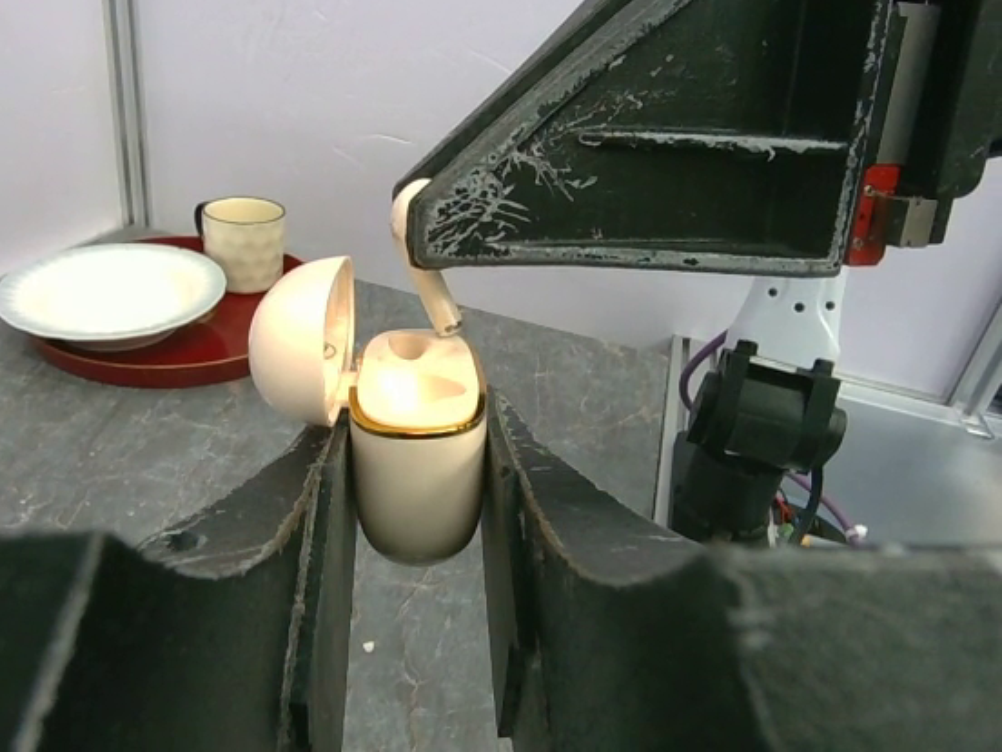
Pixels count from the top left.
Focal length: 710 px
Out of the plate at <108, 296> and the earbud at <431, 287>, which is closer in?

the earbud

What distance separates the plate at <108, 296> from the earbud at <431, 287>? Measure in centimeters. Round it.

67 centimeters

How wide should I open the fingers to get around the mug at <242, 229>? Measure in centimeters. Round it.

Around 8 centimeters across.

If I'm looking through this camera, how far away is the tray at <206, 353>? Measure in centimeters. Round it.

Approximately 67 centimeters.

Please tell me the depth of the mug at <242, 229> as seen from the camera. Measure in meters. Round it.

The depth is 0.74 meters.

